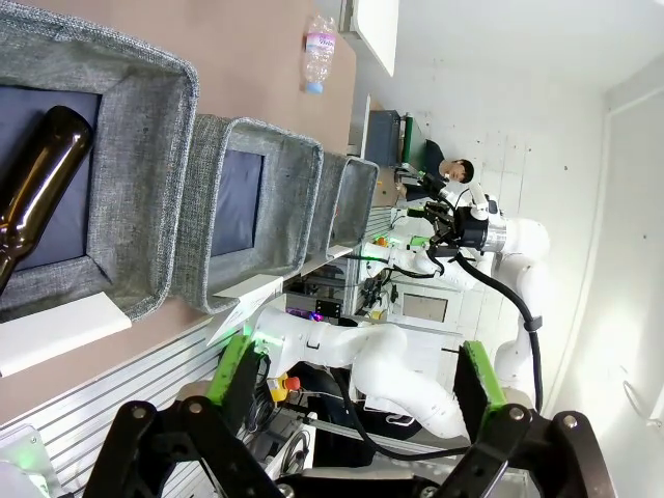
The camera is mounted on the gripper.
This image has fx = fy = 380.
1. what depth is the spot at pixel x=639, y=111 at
6 ft
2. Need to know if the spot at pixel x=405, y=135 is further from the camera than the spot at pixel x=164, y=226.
yes
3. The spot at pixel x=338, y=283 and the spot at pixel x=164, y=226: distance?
6 ft
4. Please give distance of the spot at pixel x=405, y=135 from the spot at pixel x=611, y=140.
7 ft
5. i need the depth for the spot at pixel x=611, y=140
8 ft
